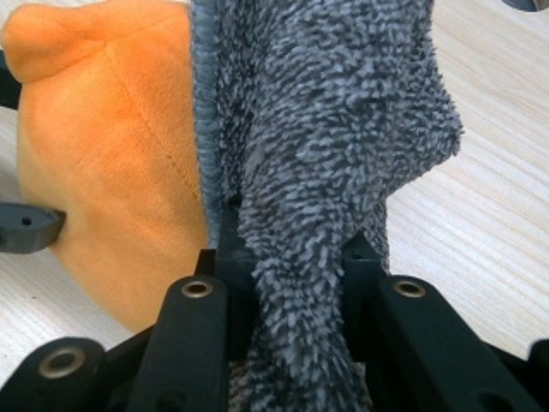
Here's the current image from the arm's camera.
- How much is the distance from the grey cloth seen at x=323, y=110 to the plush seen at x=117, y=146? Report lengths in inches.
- 2.8 in
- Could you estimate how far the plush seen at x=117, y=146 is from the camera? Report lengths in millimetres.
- 117 mm
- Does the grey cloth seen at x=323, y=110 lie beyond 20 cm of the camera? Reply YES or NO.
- NO
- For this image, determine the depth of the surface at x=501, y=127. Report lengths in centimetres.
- 24.8 cm
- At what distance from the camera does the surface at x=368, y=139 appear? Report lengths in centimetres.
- 8.0 cm
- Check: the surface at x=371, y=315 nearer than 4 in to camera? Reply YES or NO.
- YES
